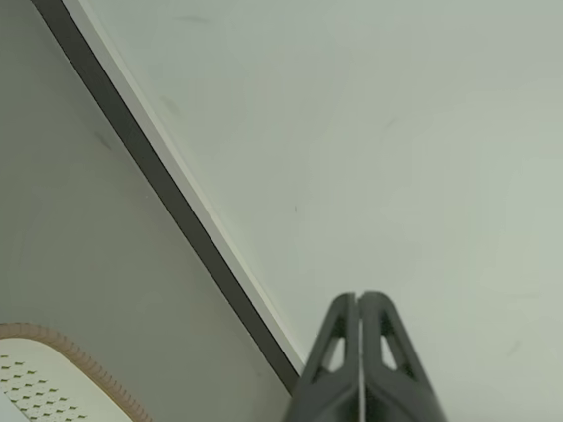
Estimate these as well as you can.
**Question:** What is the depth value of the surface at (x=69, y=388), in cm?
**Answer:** roughly 42.8 cm

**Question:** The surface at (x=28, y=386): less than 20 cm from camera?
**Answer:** no

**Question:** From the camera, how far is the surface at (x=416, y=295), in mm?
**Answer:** roughly 744 mm

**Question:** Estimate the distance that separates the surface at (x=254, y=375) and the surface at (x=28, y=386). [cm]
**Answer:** roughly 47.9 cm

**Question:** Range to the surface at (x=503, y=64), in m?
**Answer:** roughly 0.560 m

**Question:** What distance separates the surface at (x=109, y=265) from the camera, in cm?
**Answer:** roughly 66.7 cm

